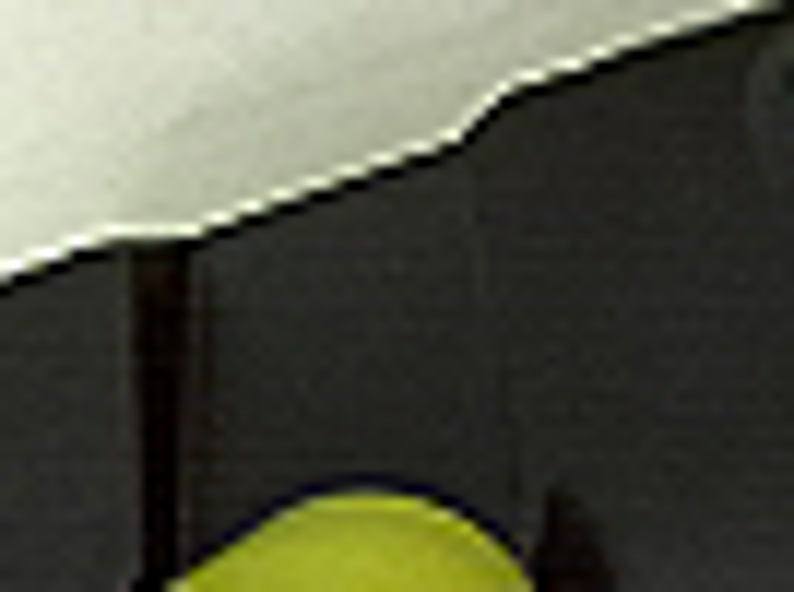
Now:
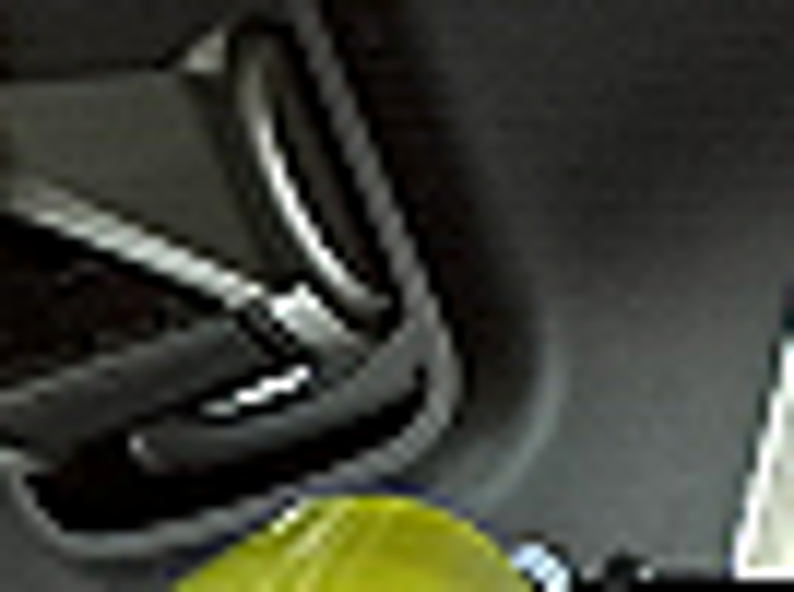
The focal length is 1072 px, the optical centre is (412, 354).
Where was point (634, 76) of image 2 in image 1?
out of view
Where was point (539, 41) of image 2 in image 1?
out of view
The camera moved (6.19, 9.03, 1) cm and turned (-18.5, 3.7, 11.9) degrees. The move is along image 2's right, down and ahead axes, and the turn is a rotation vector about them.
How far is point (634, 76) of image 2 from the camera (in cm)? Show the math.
In image 1: out of view, so can't triangulate
Depth ~ 38.0 cm
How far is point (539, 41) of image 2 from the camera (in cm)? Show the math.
In image 1: out of view, so can't triangulate
Depth ~ 39.0 cm
